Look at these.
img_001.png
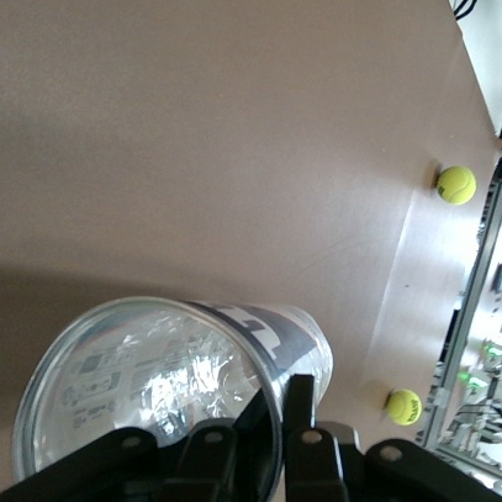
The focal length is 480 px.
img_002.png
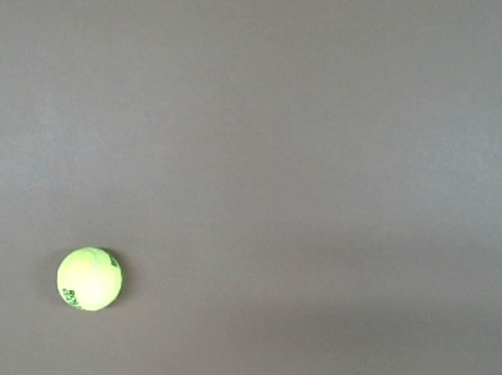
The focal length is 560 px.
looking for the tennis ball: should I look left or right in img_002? left
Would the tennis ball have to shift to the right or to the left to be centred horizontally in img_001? left
